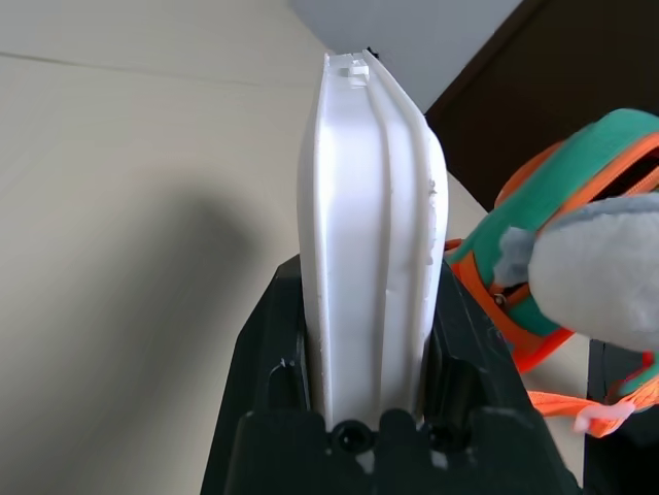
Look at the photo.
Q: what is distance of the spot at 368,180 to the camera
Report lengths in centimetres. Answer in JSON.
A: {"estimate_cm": 7.4}
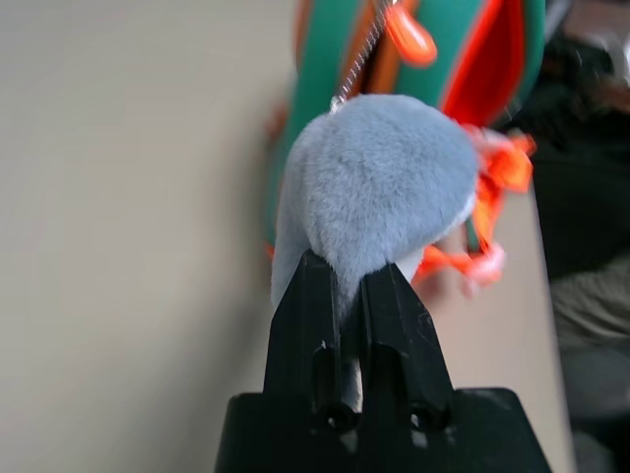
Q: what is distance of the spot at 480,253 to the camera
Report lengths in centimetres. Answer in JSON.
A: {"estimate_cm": 26.9}
